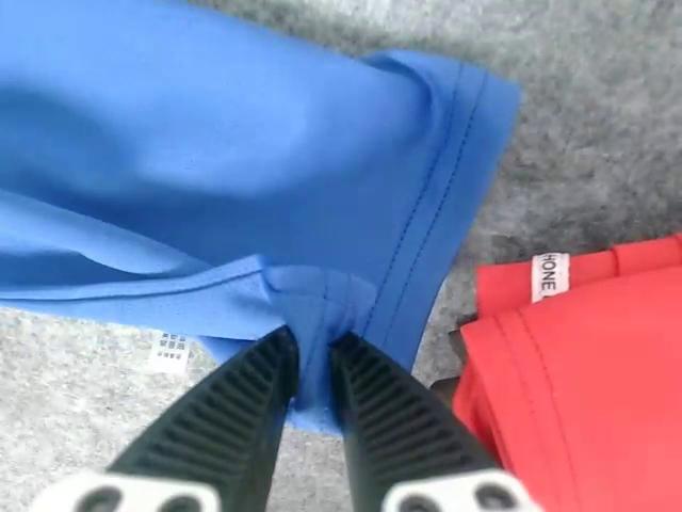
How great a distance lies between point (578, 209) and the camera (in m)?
0.160

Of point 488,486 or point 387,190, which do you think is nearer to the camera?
point 488,486

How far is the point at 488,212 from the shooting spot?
0.162 meters

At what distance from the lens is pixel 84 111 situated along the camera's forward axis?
0.476ft

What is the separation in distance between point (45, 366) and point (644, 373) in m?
0.222

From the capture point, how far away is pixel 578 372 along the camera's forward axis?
127mm

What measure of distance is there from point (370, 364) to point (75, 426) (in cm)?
17.8

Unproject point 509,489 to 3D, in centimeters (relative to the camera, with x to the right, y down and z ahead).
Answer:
(2.4, 3.6, 7.4)

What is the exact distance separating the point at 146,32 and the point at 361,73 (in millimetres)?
60

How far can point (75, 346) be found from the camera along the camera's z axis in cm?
19.9

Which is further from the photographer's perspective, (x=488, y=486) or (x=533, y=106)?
(x=533, y=106)

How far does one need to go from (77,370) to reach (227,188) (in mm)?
117

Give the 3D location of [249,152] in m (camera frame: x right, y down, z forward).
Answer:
(-0.031, -0.032, 0.146)

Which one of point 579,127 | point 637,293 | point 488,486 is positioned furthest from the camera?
point 579,127

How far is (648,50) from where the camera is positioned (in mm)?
136

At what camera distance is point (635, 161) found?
0.151 meters

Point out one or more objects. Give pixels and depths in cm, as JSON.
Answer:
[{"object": "blue shirt", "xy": [214, 149], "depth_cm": 14.7}, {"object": "red shirt", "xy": [597, 373], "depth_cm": 12.7}]

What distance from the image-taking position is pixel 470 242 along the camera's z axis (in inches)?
6.60
